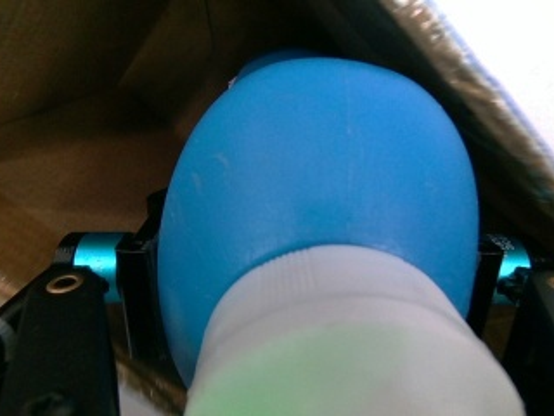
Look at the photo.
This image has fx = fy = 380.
Question: The blue bottle seen at (315, 182) — depth, in millimeters?
Answer: roughly 69 mm

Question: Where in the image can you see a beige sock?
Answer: I don't see a beige sock.

